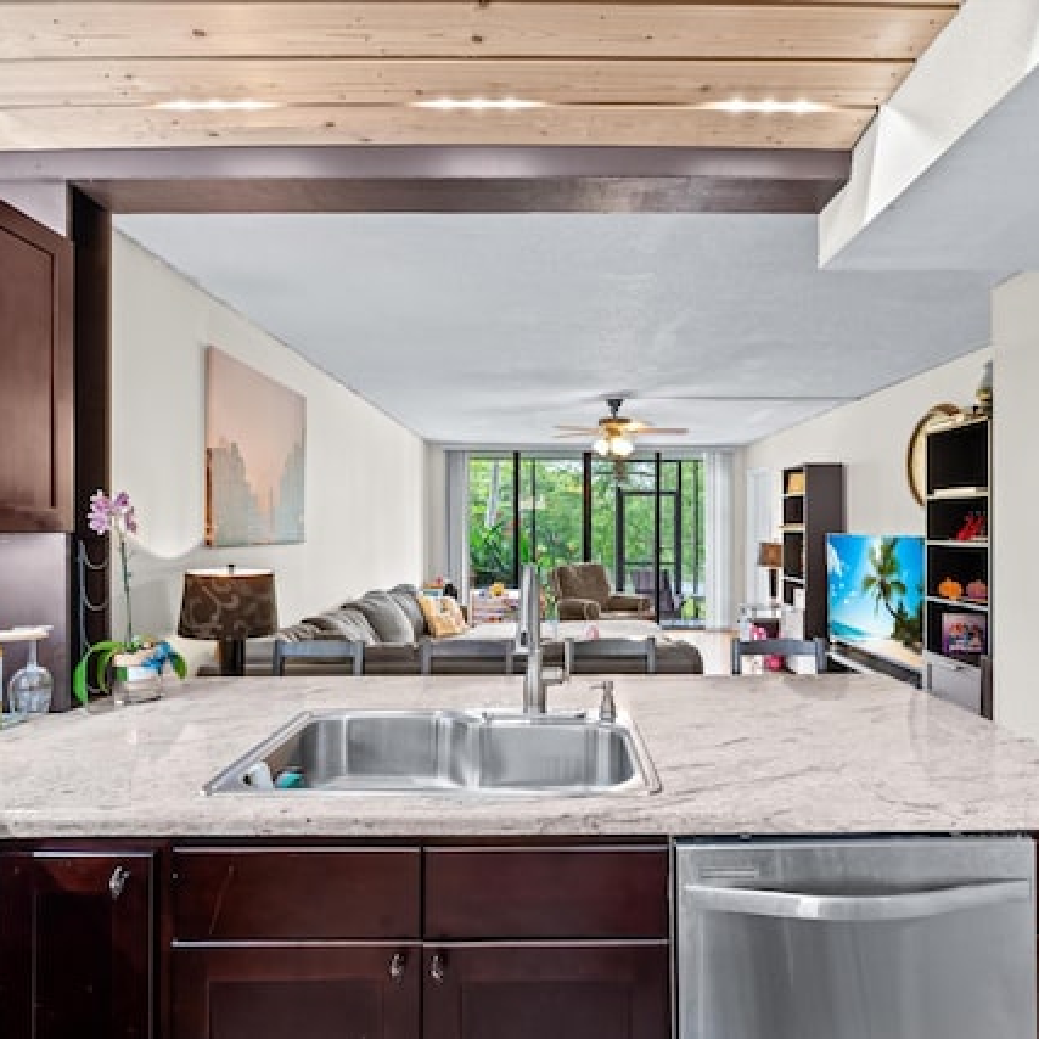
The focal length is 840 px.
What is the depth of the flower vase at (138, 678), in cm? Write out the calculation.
Endpoints: (138, 651), (138, 704)
Real size: about 14.0 cm
Size in the image = 704 - 651 = 53 px
Distance = focal length * real size / size in the image = 840 * 14.0 / 53 = 221.9 cm
